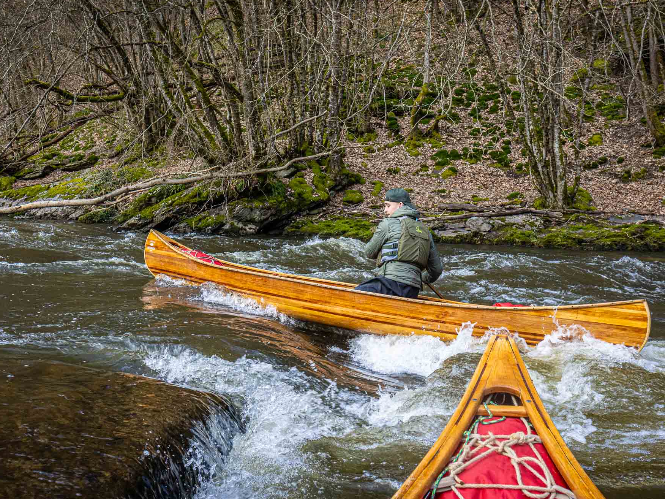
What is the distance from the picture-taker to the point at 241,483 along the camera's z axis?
10.5 feet

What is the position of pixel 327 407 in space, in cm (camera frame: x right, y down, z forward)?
(-4, 127, 415)

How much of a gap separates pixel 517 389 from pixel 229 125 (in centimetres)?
1101

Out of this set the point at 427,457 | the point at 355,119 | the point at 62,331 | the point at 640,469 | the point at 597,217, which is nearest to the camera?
the point at 427,457

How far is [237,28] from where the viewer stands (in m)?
12.5

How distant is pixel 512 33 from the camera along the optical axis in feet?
44.3

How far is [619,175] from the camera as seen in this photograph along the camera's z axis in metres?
14.5

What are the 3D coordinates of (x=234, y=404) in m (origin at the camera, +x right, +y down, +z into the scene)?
(-0.74, 1.17, 3.91)

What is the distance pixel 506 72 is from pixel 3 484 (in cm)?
885

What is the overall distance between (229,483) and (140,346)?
6.65 feet

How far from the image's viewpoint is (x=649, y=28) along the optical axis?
26.3 ft

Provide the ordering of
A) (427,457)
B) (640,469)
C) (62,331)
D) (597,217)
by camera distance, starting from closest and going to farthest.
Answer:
(427,457) → (640,469) → (62,331) → (597,217)

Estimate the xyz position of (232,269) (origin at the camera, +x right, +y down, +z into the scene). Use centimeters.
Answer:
(-132, 27, 680)

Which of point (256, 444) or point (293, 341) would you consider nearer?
point (256, 444)

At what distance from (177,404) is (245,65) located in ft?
32.6

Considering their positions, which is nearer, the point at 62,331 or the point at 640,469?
the point at 640,469

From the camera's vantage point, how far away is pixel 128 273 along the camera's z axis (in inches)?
326

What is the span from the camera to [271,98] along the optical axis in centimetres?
1318

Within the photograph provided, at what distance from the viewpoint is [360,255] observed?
10537 mm

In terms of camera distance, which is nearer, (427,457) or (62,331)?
(427,457)

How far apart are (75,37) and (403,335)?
9.73 meters

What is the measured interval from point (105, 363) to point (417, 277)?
11.0 ft

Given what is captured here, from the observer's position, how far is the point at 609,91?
1835cm
